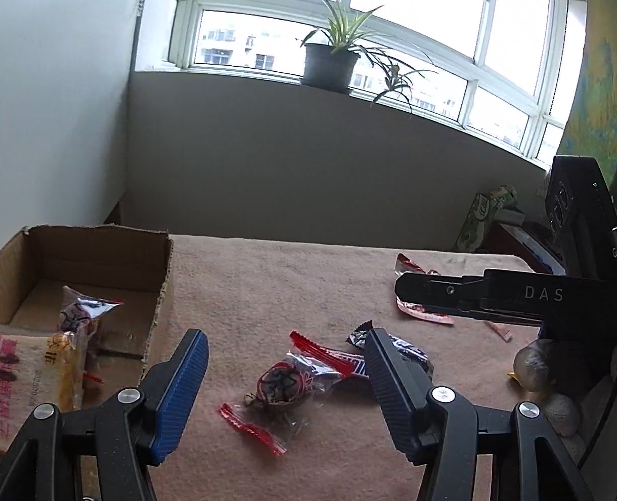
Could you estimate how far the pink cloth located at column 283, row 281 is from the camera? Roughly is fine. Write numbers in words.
thirteen inches
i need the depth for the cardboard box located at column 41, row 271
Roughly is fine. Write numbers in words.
nine inches
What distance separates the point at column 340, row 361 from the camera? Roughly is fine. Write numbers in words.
nine inches
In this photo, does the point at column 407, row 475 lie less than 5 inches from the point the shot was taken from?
no
